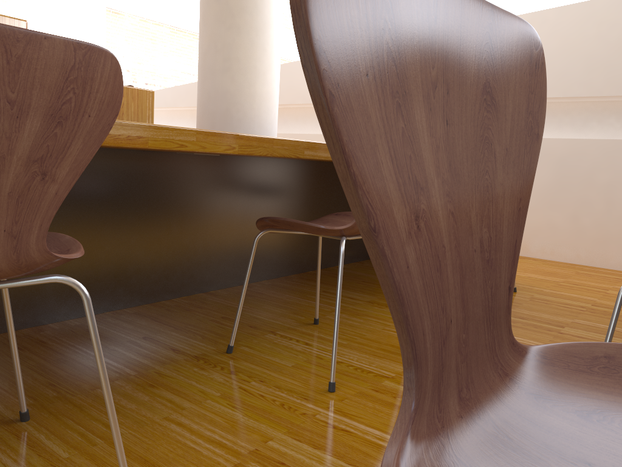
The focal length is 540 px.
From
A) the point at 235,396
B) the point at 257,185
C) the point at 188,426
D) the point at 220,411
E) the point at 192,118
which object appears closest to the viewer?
the point at 188,426

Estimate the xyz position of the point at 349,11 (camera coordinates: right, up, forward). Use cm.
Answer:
(2, 11, 27)

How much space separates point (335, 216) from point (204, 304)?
2.13 ft

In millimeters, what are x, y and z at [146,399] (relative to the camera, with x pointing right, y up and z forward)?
(-371, -374, 1212)

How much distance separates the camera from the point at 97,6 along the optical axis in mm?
6586

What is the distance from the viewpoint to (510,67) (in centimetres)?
47

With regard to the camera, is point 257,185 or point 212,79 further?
point 212,79

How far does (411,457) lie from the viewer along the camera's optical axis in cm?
30

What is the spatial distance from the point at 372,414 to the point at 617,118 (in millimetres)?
3108

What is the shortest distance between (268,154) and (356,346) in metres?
0.67

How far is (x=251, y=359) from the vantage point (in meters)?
1.50

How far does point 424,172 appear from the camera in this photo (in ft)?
1.14

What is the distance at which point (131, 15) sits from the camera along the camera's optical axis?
636 cm

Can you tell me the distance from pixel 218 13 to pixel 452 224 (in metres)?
2.53

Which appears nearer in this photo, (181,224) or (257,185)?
(181,224)

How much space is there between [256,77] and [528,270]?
1.87 metres

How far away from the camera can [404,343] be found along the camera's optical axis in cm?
33

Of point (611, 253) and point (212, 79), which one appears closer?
point (212, 79)

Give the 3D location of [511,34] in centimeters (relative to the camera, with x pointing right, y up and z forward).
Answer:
(18, 18, 48)

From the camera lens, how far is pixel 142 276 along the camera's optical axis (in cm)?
194

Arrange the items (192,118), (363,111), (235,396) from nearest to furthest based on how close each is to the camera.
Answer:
(363,111)
(235,396)
(192,118)

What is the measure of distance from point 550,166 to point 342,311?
219 centimetres

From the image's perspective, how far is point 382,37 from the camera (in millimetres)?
301
